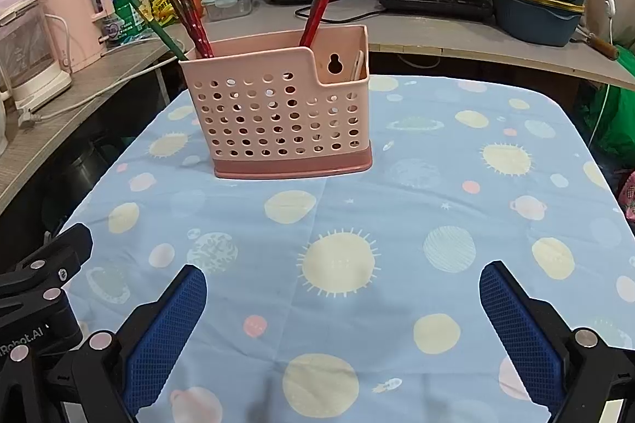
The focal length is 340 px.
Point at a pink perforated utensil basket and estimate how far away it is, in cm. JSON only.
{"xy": [282, 108], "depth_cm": 32.3}
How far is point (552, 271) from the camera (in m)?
0.256
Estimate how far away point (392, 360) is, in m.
0.217
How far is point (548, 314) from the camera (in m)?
0.070
